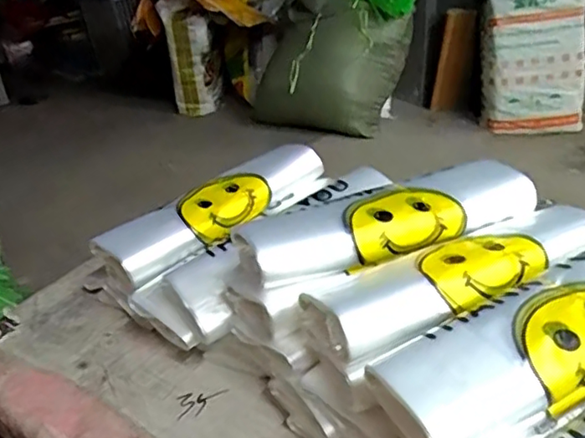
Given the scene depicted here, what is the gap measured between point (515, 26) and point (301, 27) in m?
0.883

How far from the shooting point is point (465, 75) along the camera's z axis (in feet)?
9.125

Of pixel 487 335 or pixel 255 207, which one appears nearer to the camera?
pixel 487 335

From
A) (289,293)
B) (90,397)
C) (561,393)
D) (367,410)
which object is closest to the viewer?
(561,393)

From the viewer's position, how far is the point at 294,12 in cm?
243.1

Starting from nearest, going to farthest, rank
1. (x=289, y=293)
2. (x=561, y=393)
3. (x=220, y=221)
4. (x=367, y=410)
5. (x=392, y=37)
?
1. (x=561, y=393)
2. (x=367, y=410)
3. (x=289, y=293)
4. (x=220, y=221)
5. (x=392, y=37)

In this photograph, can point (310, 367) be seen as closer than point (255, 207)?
Yes

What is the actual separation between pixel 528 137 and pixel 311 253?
2.379 meters

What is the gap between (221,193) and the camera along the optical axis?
2.373ft

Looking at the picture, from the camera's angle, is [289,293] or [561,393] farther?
[289,293]

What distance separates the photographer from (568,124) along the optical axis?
2.650 m

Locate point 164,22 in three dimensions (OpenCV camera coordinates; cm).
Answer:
(-58.7, -90.3, 265.2)

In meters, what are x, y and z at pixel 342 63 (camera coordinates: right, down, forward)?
(0.212, -0.658, 2.470)

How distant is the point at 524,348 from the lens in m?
0.411

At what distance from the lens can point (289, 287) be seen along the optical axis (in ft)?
1.718

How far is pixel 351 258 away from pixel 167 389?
0.816ft

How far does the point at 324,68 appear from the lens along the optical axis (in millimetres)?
2503

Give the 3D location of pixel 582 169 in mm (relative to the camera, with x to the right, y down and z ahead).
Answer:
(1183, -204, 2408)

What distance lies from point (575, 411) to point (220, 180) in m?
0.471

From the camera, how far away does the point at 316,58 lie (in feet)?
8.174

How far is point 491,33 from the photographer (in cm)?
245.2

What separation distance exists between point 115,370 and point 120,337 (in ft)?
0.199

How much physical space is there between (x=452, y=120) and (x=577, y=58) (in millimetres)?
593
